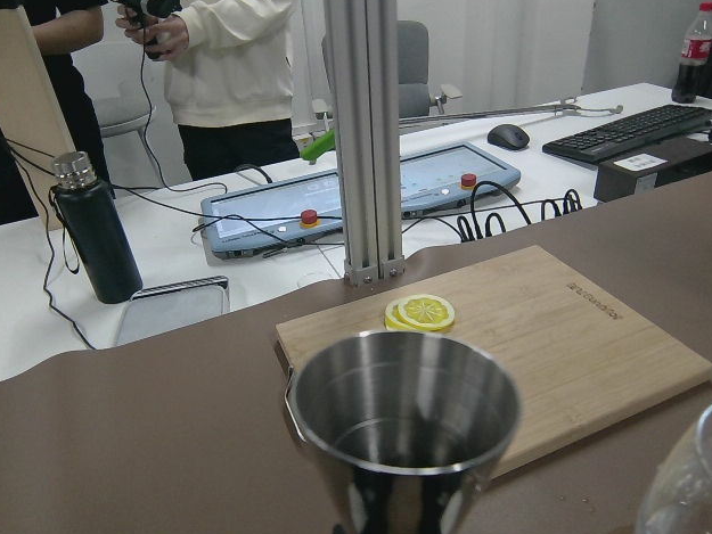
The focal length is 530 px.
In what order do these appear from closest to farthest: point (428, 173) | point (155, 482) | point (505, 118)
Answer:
point (155, 482)
point (428, 173)
point (505, 118)

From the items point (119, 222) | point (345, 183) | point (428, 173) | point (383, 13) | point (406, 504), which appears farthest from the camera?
point (428, 173)

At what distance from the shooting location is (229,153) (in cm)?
148.0

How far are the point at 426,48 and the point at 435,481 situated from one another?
2.265 m

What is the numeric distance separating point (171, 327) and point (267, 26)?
0.880 m

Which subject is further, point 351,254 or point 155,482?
point 351,254

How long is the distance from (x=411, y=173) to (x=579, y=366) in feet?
2.227

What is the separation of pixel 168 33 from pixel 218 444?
3.361 feet

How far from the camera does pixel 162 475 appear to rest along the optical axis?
424 millimetres

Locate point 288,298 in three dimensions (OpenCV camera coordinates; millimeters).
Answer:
(-78, 37, 612)

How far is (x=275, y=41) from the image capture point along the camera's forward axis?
53.73 inches

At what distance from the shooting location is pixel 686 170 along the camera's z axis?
3.107ft

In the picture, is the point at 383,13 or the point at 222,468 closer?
the point at 222,468

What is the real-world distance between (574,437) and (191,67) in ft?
4.202

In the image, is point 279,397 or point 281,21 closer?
point 279,397

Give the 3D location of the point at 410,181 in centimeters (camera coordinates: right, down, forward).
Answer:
(10.8, -16.9, 104.9)

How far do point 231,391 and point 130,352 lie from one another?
136 millimetres

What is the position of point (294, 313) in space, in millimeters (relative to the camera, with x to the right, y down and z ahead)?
(-68, 52, 588)

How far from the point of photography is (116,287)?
2.657 ft

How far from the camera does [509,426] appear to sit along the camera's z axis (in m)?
0.168

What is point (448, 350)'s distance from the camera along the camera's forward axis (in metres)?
0.202

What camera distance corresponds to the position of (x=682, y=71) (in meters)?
1.364

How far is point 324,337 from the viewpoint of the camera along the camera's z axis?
524 millimetres
